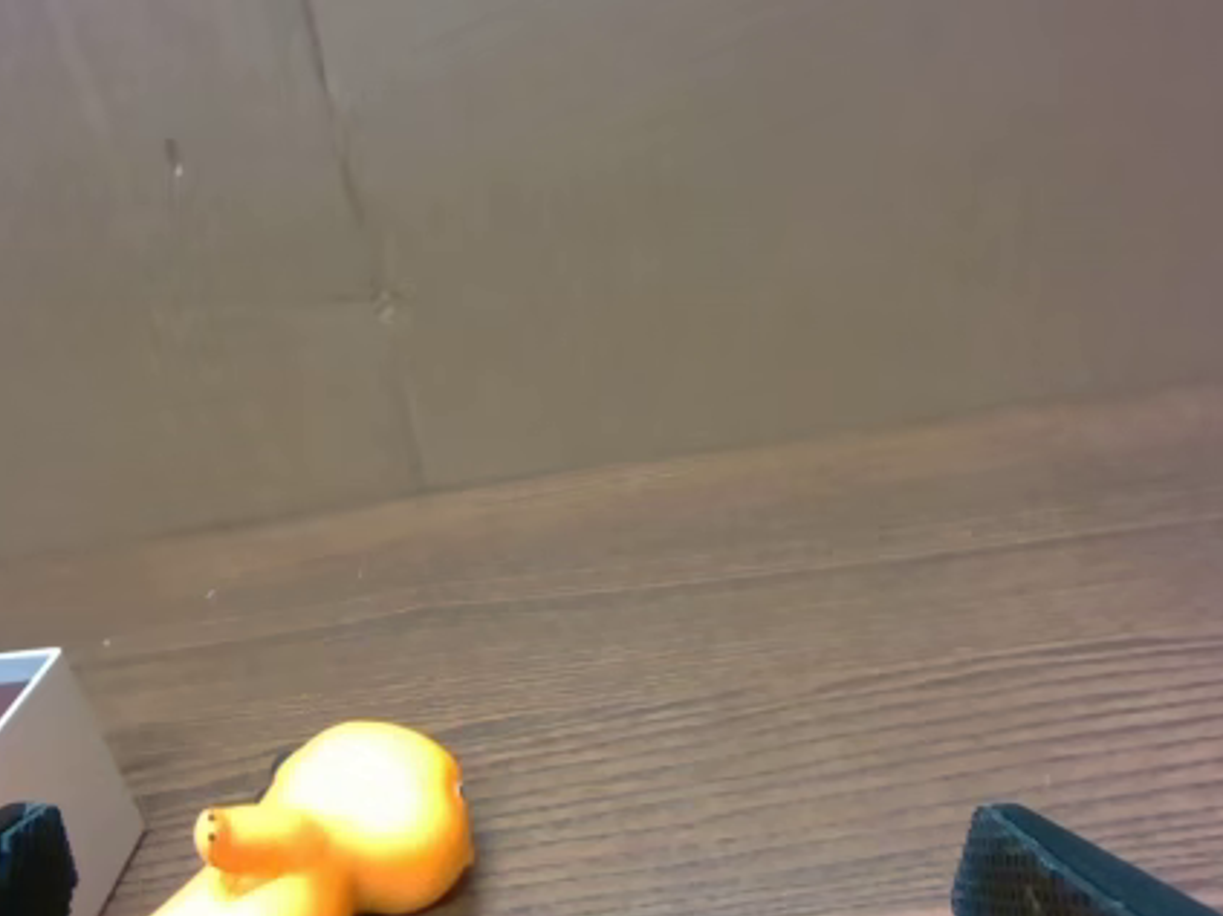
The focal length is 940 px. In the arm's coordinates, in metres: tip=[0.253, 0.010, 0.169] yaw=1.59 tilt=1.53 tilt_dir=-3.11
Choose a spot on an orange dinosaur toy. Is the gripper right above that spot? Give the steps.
Orange dinosaur toy: pixel (293, 882)
Going straight down, the gripper lands: below the picture
Offset right in the picture: about -0.086 m
Offset up in the picture: about 0.125 m
Picture right, in the arm's axes = (cos(yaw), sin(yaw)) = (cos(1.59), sin(1.59)) = (-0.019, 1.000)
Picture up, in the arm's axes = (-sin(yaw), cos(yaw)) = (-1.000, -0.019)
Move = offset right * picture right + offset up * picture up = -0.086 * (-0.019, 1.000) + 0.125 * (-1.000, -0.019) = (-0.123, -0.088) m
Target = tip + move = (0.253, 0.010) + (-0.123, -0.088) = (0.130, -0.078) m
Length of the move = sqrt((-0.123)^2 + (-0.088)^2) = 0.151 m
Lined up (within 0.02 m)? 0.151 >= 0.02, so no
